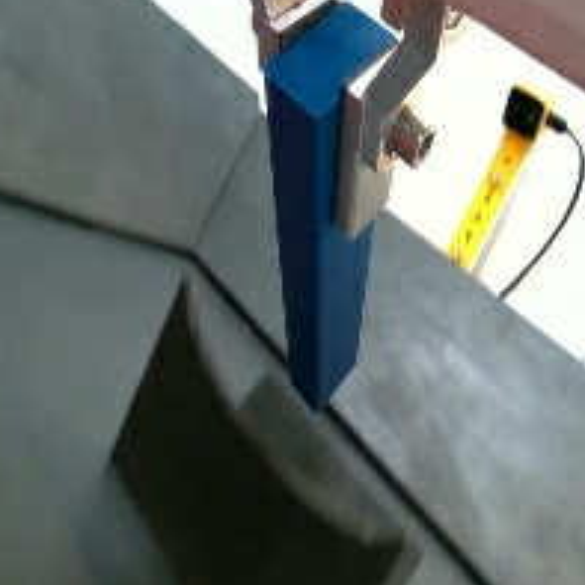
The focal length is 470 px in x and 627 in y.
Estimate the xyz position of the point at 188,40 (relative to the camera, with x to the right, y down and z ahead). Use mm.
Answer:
(-122, -223, 537)

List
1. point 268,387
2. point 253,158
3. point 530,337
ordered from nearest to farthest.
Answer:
point 268,387 < point 530,337 < point 253,158

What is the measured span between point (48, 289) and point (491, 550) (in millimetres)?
340

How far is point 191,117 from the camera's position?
0.527 metres

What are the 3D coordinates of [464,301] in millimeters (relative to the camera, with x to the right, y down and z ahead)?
(175, 7, 471)

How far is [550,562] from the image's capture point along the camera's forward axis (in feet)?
1.125

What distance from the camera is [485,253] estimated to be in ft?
1.903

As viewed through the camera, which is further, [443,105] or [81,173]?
[443,105]

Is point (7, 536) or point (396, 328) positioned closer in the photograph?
point (7, 536)

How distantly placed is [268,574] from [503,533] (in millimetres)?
256

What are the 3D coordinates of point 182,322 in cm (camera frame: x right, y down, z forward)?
(-4.7, 0.9, 20.1)

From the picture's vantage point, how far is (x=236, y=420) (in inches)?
7.20

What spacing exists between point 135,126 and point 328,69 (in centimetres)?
38.4

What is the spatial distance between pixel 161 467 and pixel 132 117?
12.83 inches

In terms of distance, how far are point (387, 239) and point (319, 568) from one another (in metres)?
0.386

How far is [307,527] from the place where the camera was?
0.164 meters

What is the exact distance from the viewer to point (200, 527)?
7.41 inches

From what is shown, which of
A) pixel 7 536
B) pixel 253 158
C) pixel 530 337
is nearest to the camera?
pixel 7 536

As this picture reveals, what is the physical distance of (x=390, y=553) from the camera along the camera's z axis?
0.149 m

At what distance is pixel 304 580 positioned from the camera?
163mm

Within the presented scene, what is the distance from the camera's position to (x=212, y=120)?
22.00 inches

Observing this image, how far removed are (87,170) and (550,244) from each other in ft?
1.635

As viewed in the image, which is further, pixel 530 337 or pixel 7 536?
pixel 530 337
